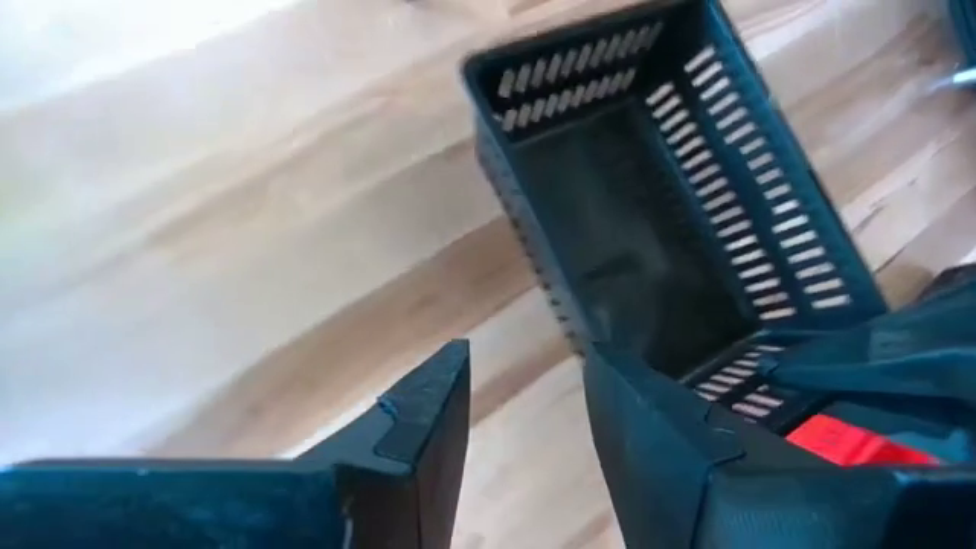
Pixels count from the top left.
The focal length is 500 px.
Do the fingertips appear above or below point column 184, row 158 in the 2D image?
below

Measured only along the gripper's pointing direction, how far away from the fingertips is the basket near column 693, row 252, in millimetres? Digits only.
189

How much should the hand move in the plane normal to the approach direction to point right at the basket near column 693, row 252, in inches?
right: 4.4, down: 1.2

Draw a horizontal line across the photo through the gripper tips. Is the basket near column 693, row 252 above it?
yes

